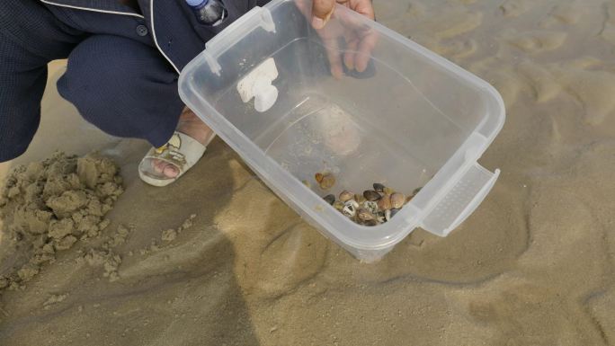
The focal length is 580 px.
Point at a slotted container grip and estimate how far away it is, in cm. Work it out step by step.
Position in the image: (460, 200)
Edges: (430, 231), (497, 169)
Apparent span = sqrt((497 - 430)^2 + (231 - 169)^2) = 91 px
Actual span: about 14.4 cm
Distance = focal length * actual span / apparent span = 580 * 14.4 / 91 = 91.8 cm
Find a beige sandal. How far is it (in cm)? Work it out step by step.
Position in the image: (173, 156)
Edges: (140, 177), (214, 134)
Apparent span = sqrt((214 - 140)^2 + (177 - 134)^2) = 86 px
Actual span: about 18.1 cm
Distance = focal length * actual span / apparent span = 580 * 18.1 / 86 = 122.1 cm
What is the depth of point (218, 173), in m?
1.210
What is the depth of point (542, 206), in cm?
105.7
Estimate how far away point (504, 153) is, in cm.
115.1
